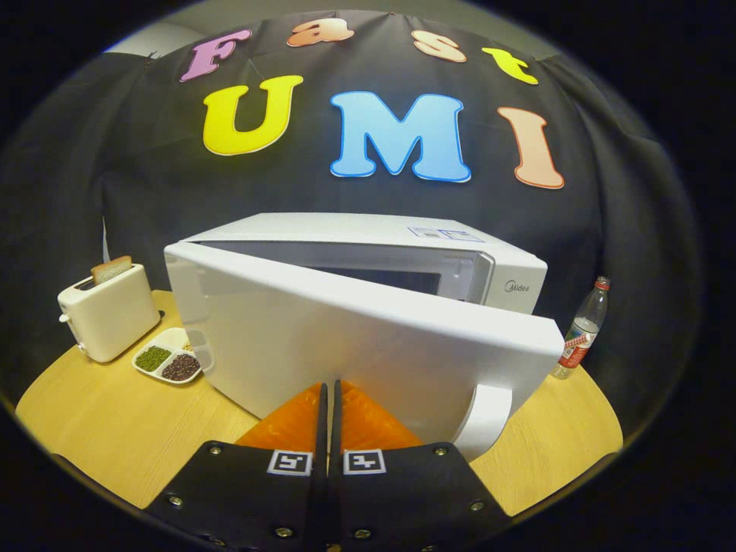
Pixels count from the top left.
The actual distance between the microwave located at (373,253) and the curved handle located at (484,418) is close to 6.8 in.
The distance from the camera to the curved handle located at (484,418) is 3.7 in.
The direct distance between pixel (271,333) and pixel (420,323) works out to 4.0 in.
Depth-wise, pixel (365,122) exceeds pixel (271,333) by 14.9 in.
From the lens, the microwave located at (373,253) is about 8.7 in away.
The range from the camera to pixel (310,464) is 2.2 in.
